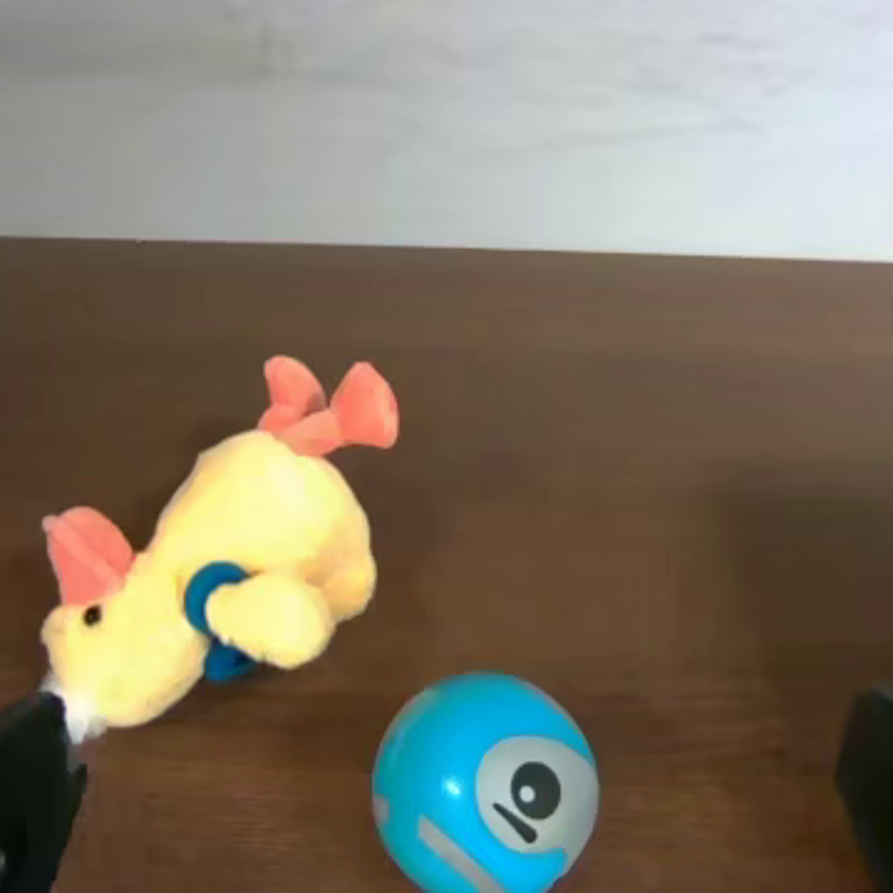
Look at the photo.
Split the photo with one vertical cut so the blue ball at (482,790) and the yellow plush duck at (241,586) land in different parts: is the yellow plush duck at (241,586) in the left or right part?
left

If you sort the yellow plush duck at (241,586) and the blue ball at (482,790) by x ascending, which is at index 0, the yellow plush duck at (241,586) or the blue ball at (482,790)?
the yellow plush duck

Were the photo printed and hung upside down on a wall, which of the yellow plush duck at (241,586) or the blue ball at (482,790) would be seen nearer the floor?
the yellow plush duck

